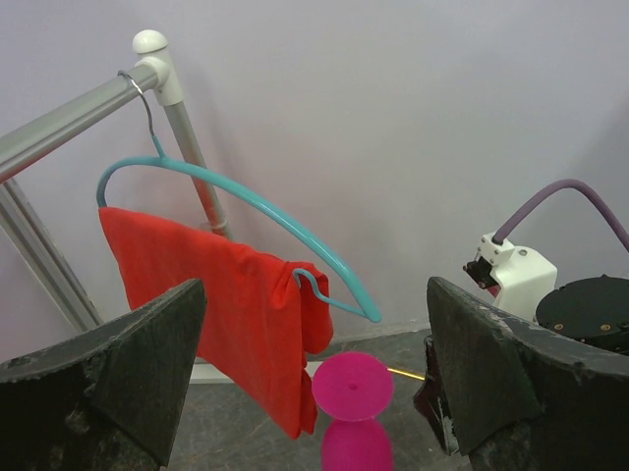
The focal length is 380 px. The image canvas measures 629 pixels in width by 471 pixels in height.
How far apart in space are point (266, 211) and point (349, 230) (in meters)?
0.320

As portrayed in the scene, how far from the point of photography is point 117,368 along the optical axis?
84mm

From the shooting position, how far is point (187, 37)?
1.443 feet

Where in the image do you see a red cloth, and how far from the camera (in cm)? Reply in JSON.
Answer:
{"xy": [241, 312], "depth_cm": 37.6}

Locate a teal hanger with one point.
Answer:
[252,198]

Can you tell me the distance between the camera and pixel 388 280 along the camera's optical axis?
26.62 inches

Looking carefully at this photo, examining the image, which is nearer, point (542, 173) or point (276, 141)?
point (276, 141)

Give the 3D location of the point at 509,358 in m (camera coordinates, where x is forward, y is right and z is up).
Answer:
(0.084, 0.042, -0.027)

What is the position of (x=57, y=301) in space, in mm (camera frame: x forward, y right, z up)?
(590, -409, -104)

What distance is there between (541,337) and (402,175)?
49.3 cm

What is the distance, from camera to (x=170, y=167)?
0.342m

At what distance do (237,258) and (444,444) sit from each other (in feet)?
0.803

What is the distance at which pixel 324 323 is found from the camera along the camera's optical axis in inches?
15.34

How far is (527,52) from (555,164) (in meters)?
0.188

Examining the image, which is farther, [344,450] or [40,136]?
[344,450]

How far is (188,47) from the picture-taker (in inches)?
17.55

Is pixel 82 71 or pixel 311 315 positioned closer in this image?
pixel 311 315

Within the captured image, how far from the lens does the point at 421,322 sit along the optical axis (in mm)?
744

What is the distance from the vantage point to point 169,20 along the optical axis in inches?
16.88
